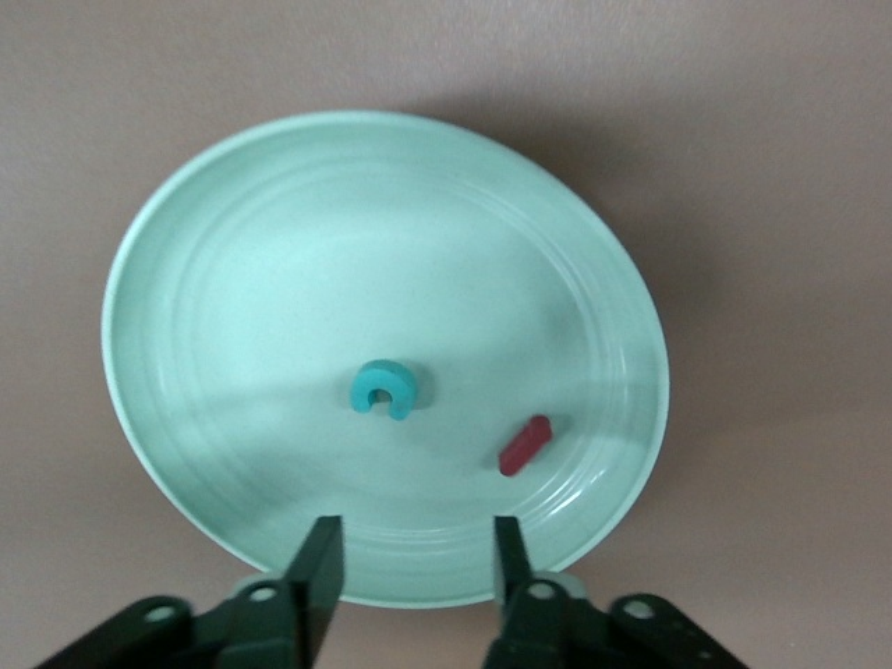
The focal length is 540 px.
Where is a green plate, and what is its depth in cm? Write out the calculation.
Location: (324, 244)
Endpoints: (114, 259), (655, 454)
Size in the image = sqrt((655 - 114)**2 + (454 - 259)**2) = 575 px
Physical size ~ 19.2 cm
Depth = focal length * physical size / size in the image = 540 * 19.2 / 575 = 18.0 cm
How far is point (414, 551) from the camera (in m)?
0.232
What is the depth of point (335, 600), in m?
0.155
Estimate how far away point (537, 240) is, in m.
0.172
